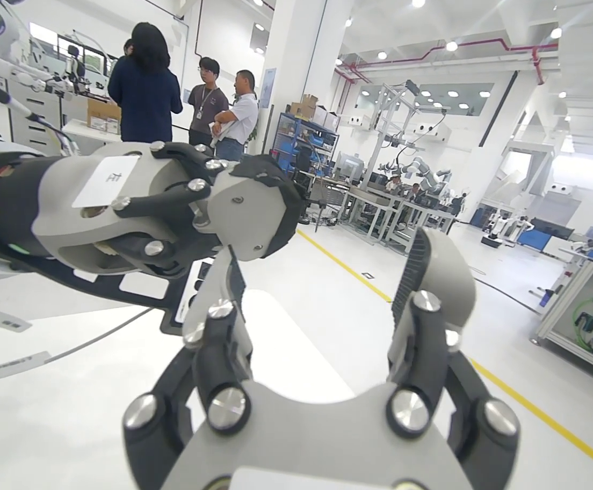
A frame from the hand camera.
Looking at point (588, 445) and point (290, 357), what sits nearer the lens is point (290, 357).
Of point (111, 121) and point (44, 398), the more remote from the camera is point (111, 121).
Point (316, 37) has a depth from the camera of 467cm.
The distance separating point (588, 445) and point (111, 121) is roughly 442cm.
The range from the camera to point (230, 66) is 678cm.
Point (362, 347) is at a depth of 160cm.
